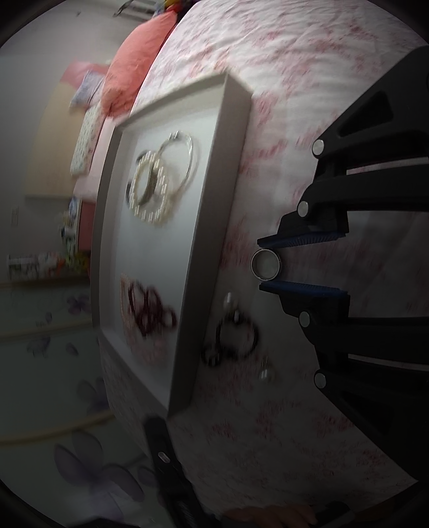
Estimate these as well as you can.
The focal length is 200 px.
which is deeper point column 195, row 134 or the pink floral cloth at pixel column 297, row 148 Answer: Point column 195, row 134
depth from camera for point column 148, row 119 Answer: 19.7 cm
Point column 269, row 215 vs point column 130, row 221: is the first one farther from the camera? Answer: Nope
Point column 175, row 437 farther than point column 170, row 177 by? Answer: 3.9 cm
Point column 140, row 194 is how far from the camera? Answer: 20.5 cm
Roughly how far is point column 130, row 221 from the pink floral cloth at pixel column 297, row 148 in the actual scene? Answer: 20.9 cm
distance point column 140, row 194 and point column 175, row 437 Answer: 34.5 cm
